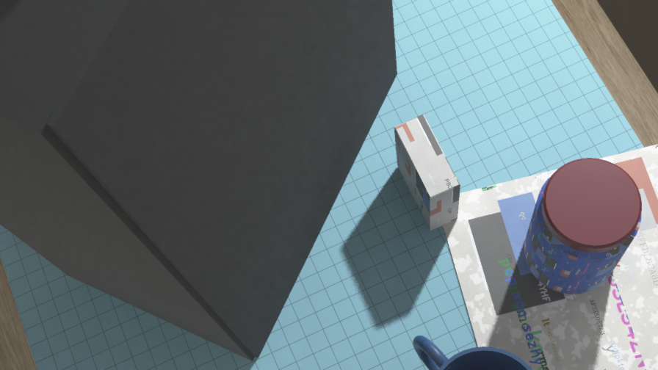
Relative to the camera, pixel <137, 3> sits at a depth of 41.9 cm.
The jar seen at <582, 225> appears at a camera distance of 73.8 cm.
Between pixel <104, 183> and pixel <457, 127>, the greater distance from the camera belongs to pixel <457, 127>.
